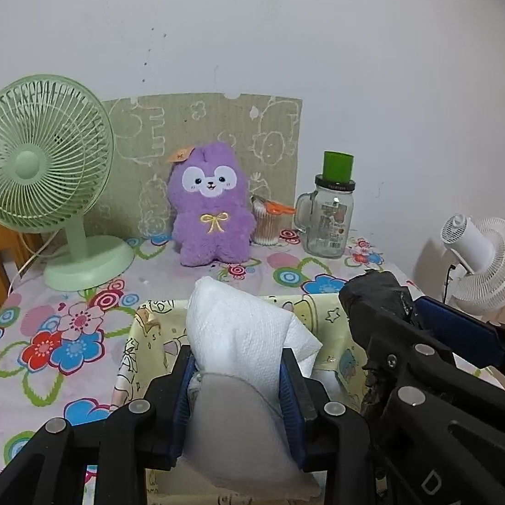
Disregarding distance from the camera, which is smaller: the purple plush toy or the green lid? The green lid
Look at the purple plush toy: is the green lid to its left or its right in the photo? Right
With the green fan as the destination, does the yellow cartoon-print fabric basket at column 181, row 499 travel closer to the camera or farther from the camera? Farther
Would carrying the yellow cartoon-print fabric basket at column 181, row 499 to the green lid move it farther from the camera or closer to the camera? Farther
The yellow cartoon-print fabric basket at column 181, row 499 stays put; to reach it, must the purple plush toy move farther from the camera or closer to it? Closer
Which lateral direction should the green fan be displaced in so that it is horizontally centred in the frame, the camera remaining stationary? Right
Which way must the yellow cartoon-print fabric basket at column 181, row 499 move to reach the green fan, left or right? Left
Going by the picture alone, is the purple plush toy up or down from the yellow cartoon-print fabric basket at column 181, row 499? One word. Up
